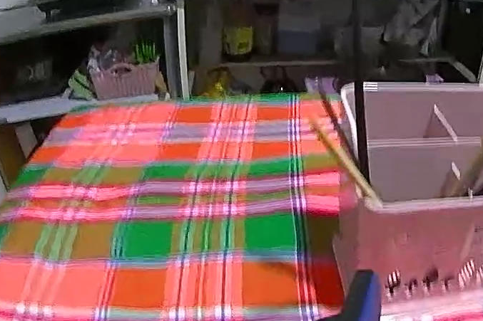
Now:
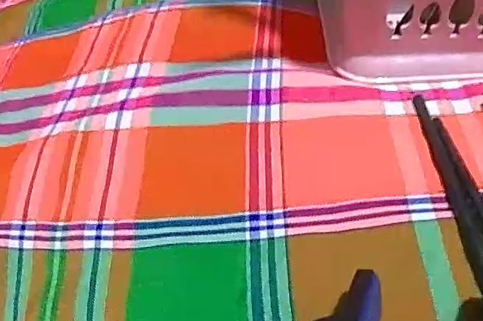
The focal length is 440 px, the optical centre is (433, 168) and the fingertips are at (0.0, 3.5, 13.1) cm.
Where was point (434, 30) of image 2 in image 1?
[414, 289]
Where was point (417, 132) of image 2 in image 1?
out of view
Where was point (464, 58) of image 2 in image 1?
[435, 301]
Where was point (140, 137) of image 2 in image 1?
out of view
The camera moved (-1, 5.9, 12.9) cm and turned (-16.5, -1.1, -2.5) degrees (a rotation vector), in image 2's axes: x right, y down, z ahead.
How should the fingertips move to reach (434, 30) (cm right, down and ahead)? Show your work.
In image 1: (414, 289)
Lens distortion: too large to triangulate
Depth ≈ 18.9 cm
Right of the camera ≈ 0.0 cm
Down from the camera ≈ -6.2 cm
From the fingertips = (right, down, depth) - fingertips = (0.0, -6.2, 18.9) - (0.0, 3.5, 13.1) = (0.0, -9.7, 5.8) cm
Between the fingers? no
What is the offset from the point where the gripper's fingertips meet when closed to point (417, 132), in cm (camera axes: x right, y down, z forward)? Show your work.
In image 1: out of view, so can't triangulate
Depth ≈ 17.9 cm
Right of the camera = (x - centre x) × depth / focal length = (417 - 433) × 17.9 / 440 = -0.7 cm
Down from the camera = (y - centre y) × depth / focal length = (132 - 168) × 17.9 / 440 = -1.5 cm
From the fingertips = (right, down, depth) - fingertips = (-0.7, -1.5, 17.9) - (0.0, 3.5, 13.1) = (-0.7, -5.0, 4.8) cm
Between the fingers? no
